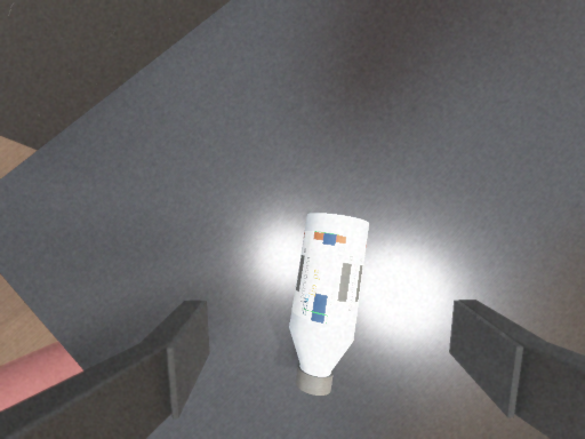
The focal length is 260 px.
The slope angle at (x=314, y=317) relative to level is 25°.
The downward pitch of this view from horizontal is 83°.
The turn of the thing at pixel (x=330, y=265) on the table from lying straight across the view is 81°.
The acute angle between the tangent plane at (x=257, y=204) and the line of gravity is 90°.
